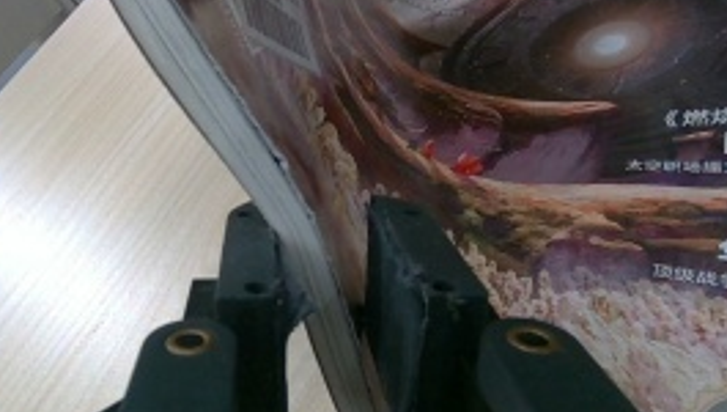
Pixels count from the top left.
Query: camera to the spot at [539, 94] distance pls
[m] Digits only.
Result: 0.20
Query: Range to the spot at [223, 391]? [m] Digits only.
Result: 0.06
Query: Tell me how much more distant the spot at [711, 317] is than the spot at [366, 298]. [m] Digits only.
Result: 0.03
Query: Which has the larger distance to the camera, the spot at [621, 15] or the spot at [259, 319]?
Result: spot at [621, 15]
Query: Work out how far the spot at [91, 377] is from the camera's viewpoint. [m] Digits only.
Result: 0.22
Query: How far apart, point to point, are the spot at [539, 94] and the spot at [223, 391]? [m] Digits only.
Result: 0.16
